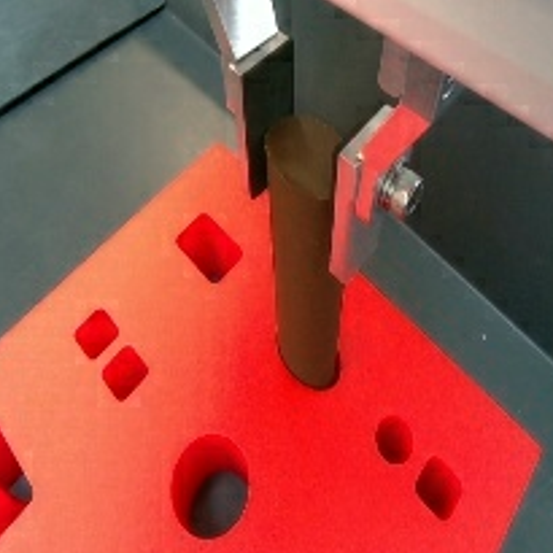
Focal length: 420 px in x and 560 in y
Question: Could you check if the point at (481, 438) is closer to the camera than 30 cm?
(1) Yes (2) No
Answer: (1) Yes

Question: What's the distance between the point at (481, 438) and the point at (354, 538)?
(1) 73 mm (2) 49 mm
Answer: (1) 73 mm

